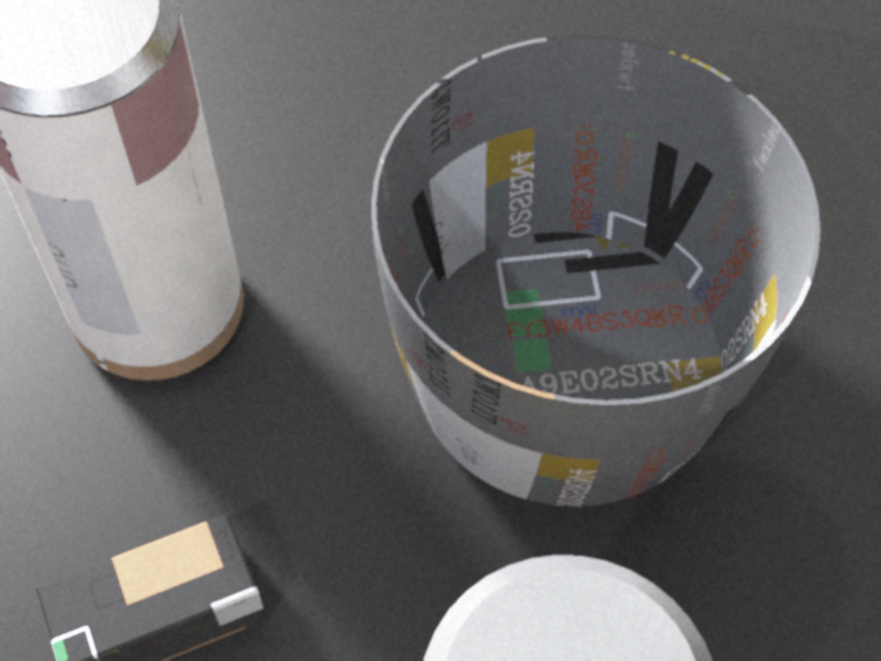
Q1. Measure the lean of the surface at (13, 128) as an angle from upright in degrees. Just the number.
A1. 0

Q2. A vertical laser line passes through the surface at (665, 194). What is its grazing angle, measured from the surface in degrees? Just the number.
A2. 8

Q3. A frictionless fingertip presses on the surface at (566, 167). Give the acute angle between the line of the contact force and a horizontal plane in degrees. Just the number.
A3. 8

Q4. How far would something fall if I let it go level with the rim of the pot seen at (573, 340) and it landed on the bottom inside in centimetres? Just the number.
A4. 8.1

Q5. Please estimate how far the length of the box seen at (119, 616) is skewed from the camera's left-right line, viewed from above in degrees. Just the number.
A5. 23

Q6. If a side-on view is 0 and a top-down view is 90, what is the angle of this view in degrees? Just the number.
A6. 60

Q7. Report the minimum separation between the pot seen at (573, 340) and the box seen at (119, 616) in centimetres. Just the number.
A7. 6.1

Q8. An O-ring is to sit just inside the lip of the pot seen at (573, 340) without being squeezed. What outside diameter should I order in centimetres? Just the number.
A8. 11.1

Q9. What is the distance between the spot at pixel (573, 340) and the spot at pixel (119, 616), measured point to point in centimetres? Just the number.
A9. 15.7

